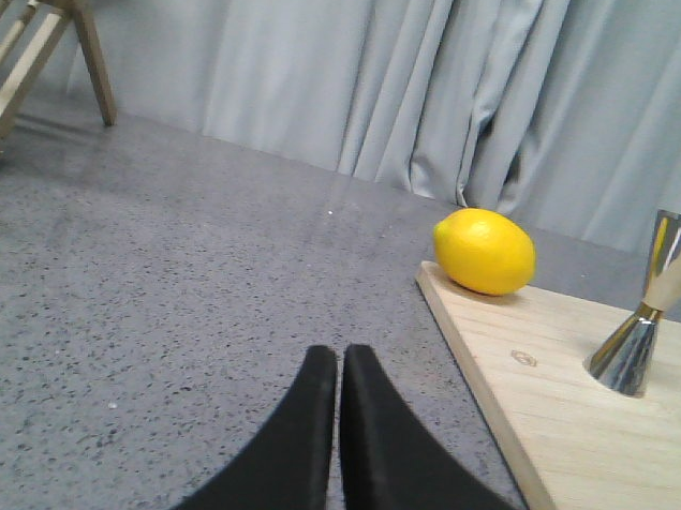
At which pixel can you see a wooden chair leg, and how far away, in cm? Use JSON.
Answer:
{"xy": [92, 57], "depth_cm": 51.7}

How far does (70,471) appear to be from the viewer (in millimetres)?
200

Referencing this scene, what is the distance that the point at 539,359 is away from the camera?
35.6 cm

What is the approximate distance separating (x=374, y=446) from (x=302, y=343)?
0.817 feet

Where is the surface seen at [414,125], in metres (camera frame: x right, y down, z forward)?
(0.105, -0.183, 0.742)

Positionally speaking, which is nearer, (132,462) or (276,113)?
(132,462)

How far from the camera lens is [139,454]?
0.708ft

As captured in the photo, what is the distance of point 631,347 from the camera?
1.137ft

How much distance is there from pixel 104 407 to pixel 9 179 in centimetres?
27.2

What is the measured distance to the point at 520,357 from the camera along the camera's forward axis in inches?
13.80

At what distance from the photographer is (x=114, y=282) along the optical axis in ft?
1.062

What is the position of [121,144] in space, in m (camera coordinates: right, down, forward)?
(-0.240, -0.122, 0.581)

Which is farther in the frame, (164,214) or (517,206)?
(517,206)

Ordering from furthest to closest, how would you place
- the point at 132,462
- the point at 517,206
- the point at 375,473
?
the point at 517,206
the point at 132,462
the point at 375,473

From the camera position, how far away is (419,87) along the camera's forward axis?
71.0 cm

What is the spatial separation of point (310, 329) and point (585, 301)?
29.1cm

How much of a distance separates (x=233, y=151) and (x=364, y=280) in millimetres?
343

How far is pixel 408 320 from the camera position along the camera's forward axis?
39.2 centimetres
